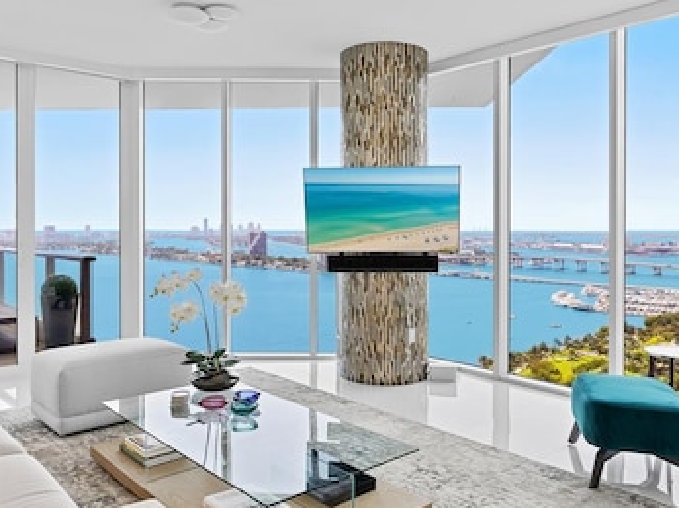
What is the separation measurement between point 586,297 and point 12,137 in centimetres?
475

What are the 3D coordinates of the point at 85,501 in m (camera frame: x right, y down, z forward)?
(-1.10, 1.07, 2.61)

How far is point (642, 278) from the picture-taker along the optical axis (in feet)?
13.5

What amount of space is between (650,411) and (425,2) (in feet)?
8.82

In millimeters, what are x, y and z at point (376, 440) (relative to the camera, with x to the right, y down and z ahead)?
(160, 800, 2590)

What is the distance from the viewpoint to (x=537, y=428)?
12.0 feet

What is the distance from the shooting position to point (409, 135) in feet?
15.6

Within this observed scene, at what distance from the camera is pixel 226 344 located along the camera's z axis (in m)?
5.45

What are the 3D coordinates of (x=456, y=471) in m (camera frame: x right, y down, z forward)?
(0.58, 1.08, 2.99)

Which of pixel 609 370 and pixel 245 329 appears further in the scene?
pixel 245 329

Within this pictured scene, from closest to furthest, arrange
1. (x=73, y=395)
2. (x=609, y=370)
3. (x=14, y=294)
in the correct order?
1. (x=73, y=395)
2. (x=609, y=370)
3. (x=14, y=294)

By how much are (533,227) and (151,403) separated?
123 inches

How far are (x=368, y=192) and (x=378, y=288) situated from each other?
779 millimetres

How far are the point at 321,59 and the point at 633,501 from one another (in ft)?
12.9

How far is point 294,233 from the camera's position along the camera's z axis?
5591mm

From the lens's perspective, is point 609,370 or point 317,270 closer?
point 609,370

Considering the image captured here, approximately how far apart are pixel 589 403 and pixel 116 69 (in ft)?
15.4

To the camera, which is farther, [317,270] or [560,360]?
[317,270]

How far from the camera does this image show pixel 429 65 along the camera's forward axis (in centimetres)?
517

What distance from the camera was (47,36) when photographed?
4.43m

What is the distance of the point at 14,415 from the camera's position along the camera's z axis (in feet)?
12.4

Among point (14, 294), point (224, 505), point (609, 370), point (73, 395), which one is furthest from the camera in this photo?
point (14, 294)

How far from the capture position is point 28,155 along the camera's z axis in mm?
4982
